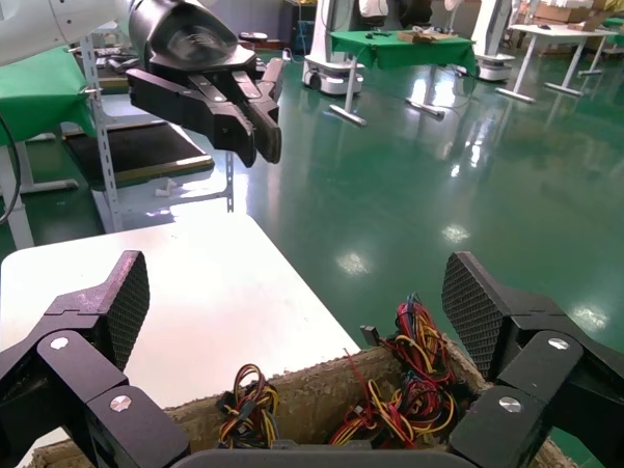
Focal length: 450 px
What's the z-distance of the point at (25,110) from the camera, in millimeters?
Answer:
roughly 1219 mm
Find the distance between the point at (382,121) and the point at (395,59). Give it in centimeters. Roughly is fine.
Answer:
roughly 52 cm
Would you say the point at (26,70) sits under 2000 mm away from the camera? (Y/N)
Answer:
Y
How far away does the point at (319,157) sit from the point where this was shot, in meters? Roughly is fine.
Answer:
roughly 3.26 m
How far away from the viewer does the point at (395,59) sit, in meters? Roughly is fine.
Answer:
roughly 3.66 m
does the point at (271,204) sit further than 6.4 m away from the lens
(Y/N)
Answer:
N
